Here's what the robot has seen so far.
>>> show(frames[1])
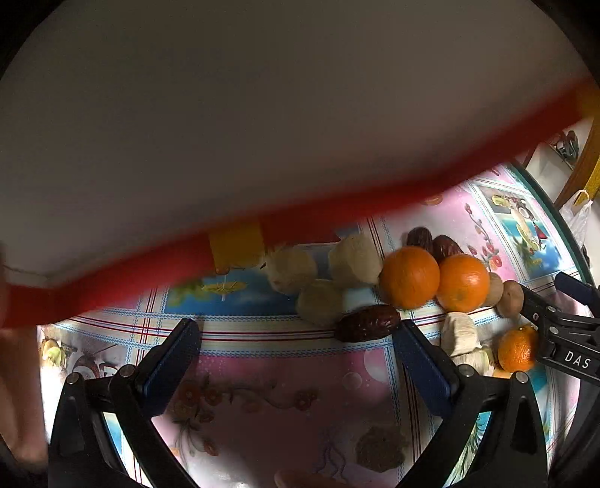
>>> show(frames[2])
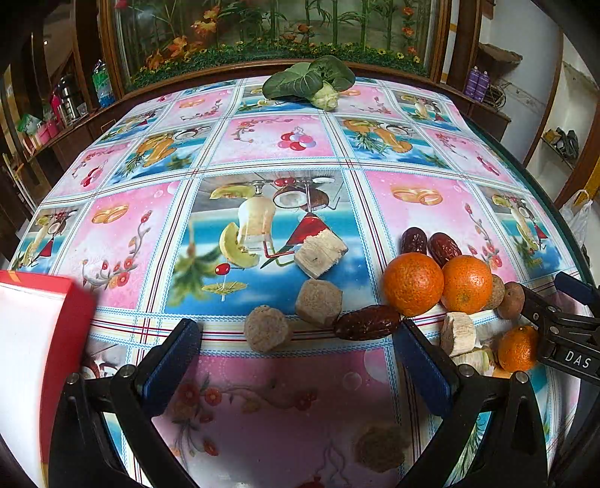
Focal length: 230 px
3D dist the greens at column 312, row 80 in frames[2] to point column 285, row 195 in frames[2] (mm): 224
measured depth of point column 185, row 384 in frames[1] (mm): 92
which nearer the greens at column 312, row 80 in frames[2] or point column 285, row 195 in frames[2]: point column 285, row 195 in frames[2]
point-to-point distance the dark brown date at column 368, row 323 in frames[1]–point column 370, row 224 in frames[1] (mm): 78
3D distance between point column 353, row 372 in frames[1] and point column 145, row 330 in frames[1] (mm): 116
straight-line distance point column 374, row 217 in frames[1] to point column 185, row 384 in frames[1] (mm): 158
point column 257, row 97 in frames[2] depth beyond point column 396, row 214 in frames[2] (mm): 167
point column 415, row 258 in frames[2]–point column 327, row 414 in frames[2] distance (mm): 85
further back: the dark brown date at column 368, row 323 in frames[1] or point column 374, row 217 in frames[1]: point column 374, row 217 in frames[1]
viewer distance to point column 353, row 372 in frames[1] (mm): 99
